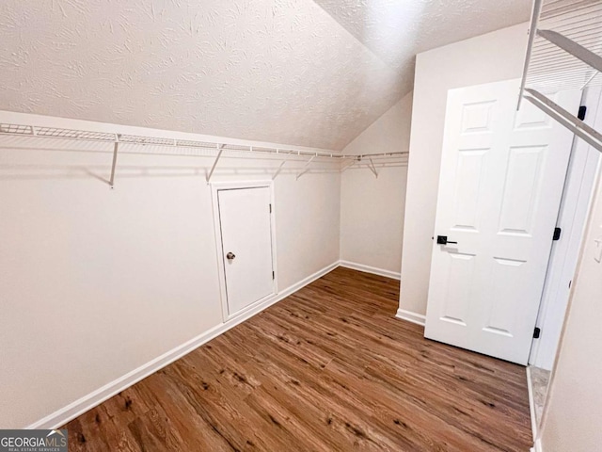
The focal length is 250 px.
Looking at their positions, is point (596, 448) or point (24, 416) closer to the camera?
point (596, 448)

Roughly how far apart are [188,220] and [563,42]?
219 centimetres

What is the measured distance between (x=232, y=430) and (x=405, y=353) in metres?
1.45

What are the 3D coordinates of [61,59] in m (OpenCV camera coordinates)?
(-1.10, -0.77, 1.15)

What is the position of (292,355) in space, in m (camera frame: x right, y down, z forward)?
(-0.08, 1.10, 2.12)

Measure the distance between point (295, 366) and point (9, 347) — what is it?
1732 mm

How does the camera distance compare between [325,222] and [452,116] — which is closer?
[452,116]

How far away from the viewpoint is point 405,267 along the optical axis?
2.57 metres

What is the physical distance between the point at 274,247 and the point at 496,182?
2135 millimetres

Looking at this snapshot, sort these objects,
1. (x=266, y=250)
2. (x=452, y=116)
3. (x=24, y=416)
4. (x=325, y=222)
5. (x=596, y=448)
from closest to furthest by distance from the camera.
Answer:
1. (x=596, y=448)
2. (x=24, y=416)
3. (x=452, y=116)
4. (x=266, y=250)
5. (x=325, y=222)

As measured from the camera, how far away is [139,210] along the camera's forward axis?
1779 millimetres

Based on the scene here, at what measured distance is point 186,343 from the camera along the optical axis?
216 centimetres

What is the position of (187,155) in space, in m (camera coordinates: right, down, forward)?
(-0.91, -0.56, 2.00)

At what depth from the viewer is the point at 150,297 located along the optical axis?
1.90 m

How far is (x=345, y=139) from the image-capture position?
3.57m

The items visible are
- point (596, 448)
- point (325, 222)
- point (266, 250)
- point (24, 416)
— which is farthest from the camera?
point (325, 222)

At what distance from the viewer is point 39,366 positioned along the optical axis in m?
1.45

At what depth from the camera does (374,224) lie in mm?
3746

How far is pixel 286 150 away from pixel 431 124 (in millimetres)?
1419

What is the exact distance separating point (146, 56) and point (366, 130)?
2.91 m

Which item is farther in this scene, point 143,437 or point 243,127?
point 243,127

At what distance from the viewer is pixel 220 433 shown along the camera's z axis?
1.49 metres

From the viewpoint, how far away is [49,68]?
3.80 feet
